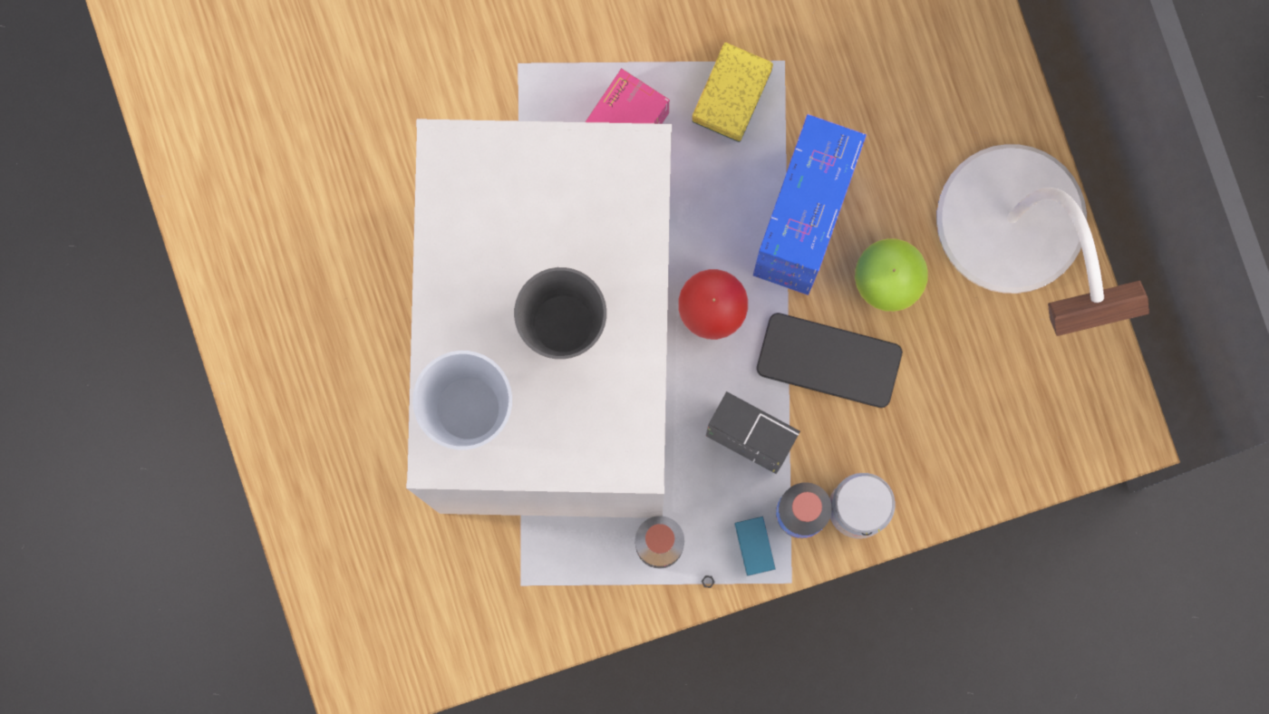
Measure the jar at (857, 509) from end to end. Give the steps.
Physical size: about 7.0 cm
Edges: (838, 529), (885, 482)
Apparent size = sqrt((885 - 838)^2 + (529 - 482)^2) = 66 px
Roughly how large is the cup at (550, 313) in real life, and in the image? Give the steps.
Physical size: about 8.4 cm
Edges: (514, 313), (606, 313)
Apparent size = 606 - 514 = 92 px
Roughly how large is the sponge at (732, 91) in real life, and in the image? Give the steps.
Physical size: about 9.3 cm
Edges: (714, 132), (749, 53)
Apparent size = sqrt((749 - 714)^2 + (132 - 53)^2) = 86 px
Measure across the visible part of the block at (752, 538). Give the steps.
Physical size: about 5.8 cm
Edges: (748, 519), (761, 573)
Apparent size = sqrt((761 - 748)^2 + (573 - 519)^2) = 56 px
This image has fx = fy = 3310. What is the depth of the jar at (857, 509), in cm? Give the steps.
Depth = focal length * physical size / apparent size = 3310 * 7.0 / 66 = 351.1 cm
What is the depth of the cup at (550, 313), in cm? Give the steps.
Depth = focal length * physical size / apparent size = 3310 * 8.4 / 92 = 302.2 cm
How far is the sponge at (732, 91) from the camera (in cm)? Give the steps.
Depth = focal length * physical size / apparent size = 3310 * 9.3 / 86 = 357.9 cm
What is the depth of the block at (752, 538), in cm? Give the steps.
Depth = focal length * physical size / apparent size = 3310 * 5.8 / 56 = 342.8 cm
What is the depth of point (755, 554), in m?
3.506
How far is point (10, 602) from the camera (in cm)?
429.8
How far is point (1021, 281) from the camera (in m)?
3.539
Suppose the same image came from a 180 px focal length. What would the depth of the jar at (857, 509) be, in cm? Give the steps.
Depth = focal length * physical size / apparent size = 180 * 7.0 / 66 = 19.1 cm
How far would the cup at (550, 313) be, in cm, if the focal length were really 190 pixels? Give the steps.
Depth = focal length * physical size / apparent size = 190 * 8.4 / 92 = 17.3 cm
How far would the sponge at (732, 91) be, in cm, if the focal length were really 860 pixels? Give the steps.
Depth = focal length * physical size / apparent size = 860 * 9.3 / 86 = 93.0 cm
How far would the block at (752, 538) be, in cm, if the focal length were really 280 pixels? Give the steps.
Depth = focal length * physical size / apparent size = 280 * 5.8 / 56 = 29.0 cm
